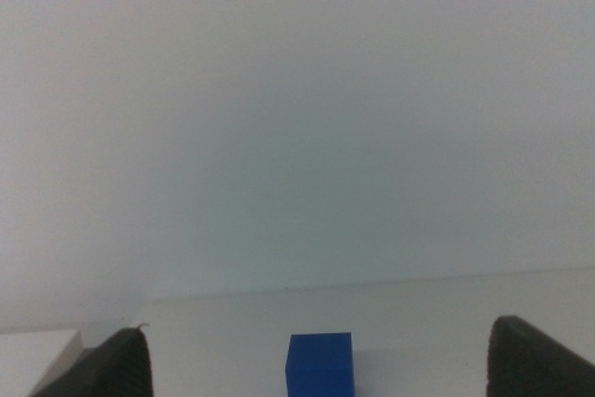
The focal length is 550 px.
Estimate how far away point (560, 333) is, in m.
0.525
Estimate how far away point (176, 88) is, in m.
0.585
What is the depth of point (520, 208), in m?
0.630
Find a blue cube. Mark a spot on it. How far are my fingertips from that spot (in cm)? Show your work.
Where the fingertips would meet: at (319, 365), depth ~ 11.9 cm
Blue cube: at (320, 379), depth ~ 41.3 cm
Forward = object depth - fingertip depth = 41.3 - 11.9 = 29.4 cm
Right of the fingertips ~ 1.1 cm
Down from the fingertips ~ 8.7 cm
Distance = sqrt(forward**2 + right**2 + down**2) = sqrt(29.4**2 + 1.1**2 + 8.7**2) = 30.7 cm
